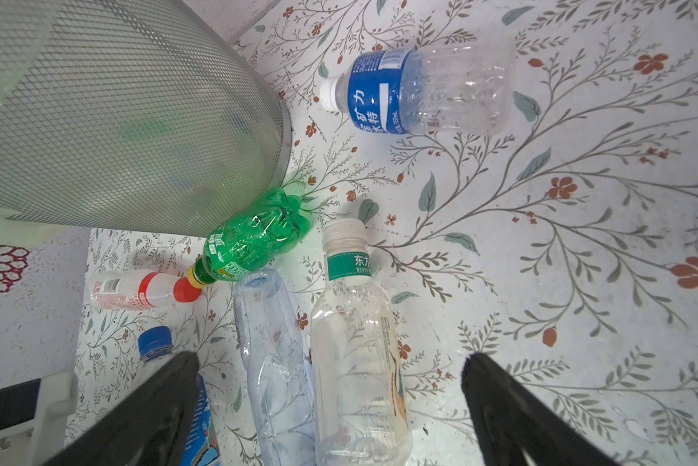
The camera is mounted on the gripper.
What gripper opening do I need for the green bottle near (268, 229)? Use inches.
around 2.3 inches

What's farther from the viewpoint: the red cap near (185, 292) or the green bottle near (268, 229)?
the red cap

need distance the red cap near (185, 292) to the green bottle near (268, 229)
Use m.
around 0.176 meters

